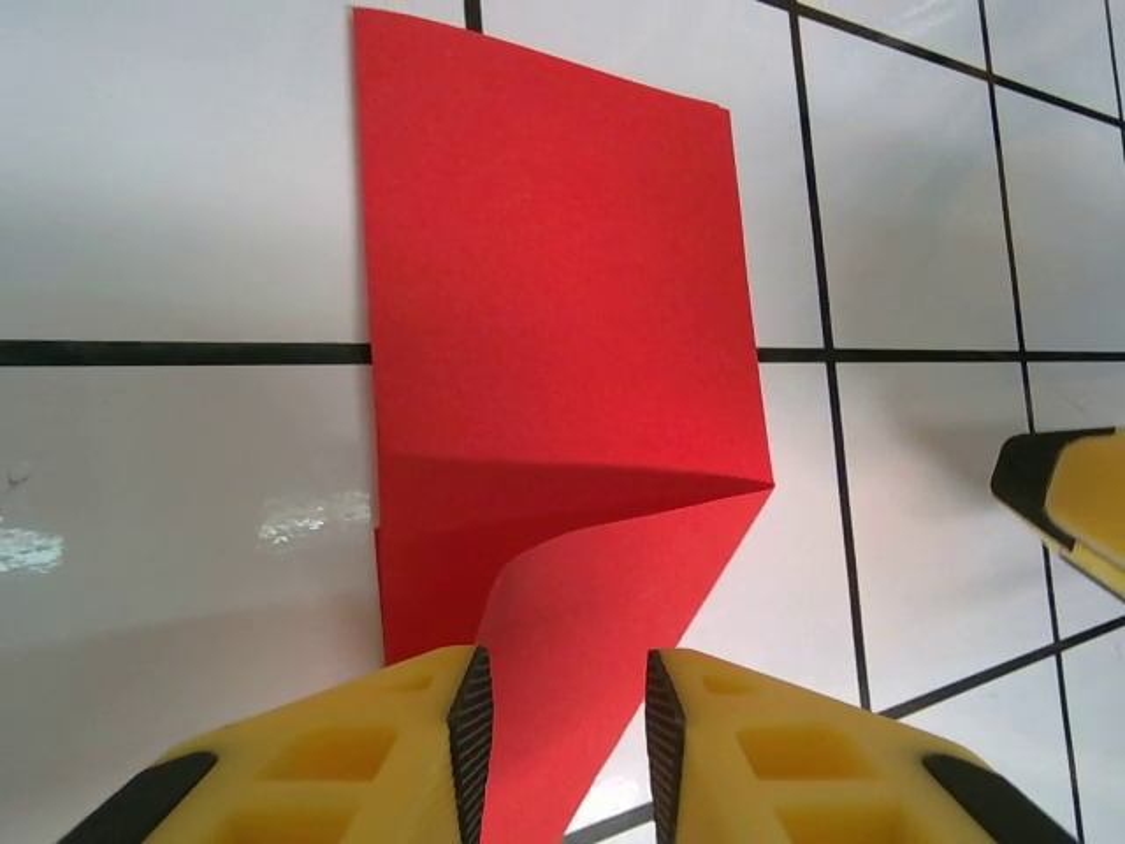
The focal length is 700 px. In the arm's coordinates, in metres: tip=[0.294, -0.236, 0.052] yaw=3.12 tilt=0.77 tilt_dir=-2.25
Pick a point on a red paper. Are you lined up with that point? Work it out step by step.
Red paper: pixel (575, 479)
Spot straight below the gripper: (448, 631)
Error right in the image ≈ 0.027 m
Error up in the image ≈ 0.030 m
Image right, in the arm's axes = (cos(yaw), sin(yaw)) = (cos(3.12), sin(3.12)) = (-1.000, 0.022)
Image up, in the arm's axes = (-sin(yaw), cos(yaw)) = (-0.022, -1.000)
Move = error right · image right + error up · image up = 0.027 · (-1.000, 0.022) + 0.030 · (-0.022, -1.000) = (-0.028, -0.029) m
Target = tip + move = (0.294, -0.236) + (-0.028, -0.029) = (0.266, -0.265) m
Distance to move = √((-0.028)² + (-0.029)²) = 0.040 m
Lined up (within 0.02 m)? 0.040 ≥ 0.02, so no
